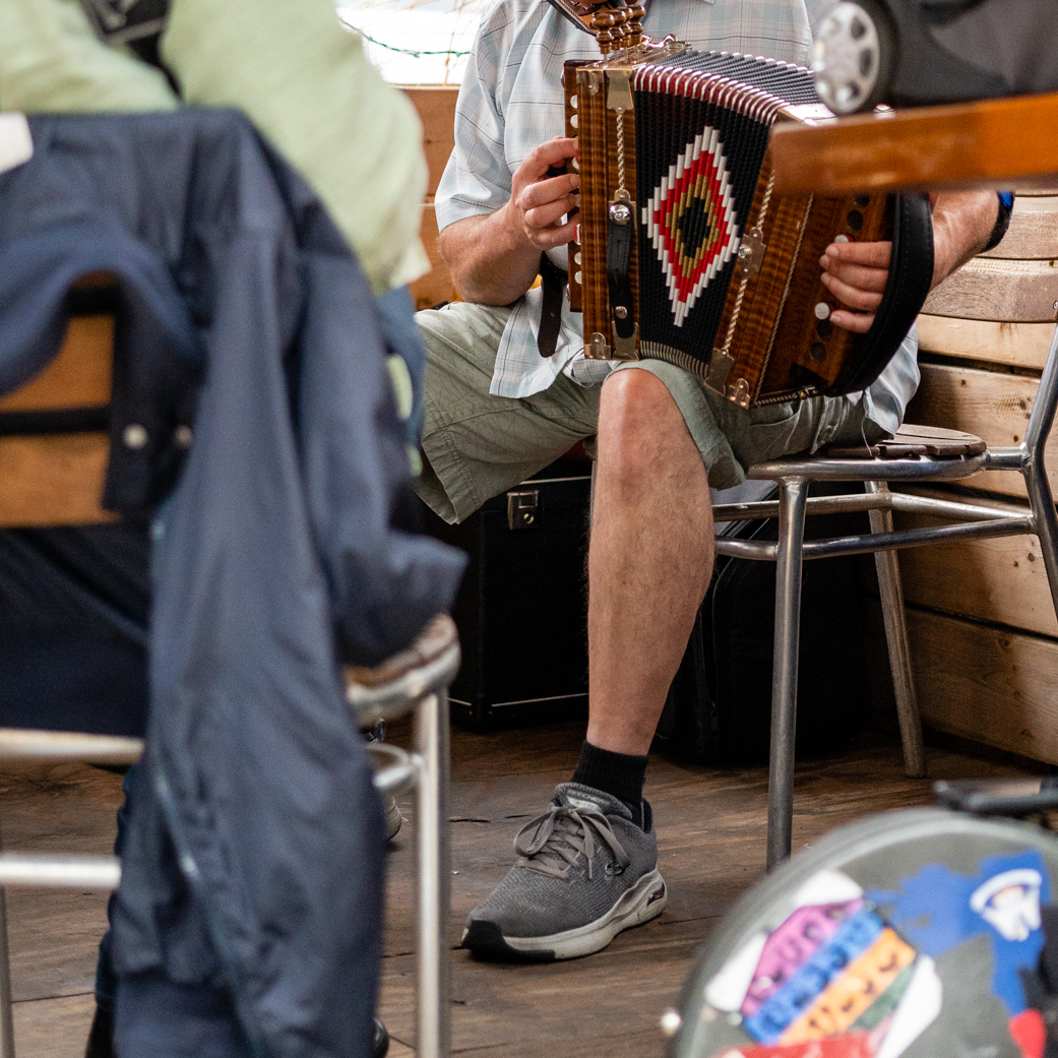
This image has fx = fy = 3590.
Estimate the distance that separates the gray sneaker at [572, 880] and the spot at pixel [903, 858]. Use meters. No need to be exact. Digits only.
1.0
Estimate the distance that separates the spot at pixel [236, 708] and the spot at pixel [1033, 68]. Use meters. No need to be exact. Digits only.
0.7
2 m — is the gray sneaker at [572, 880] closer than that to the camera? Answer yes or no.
No.
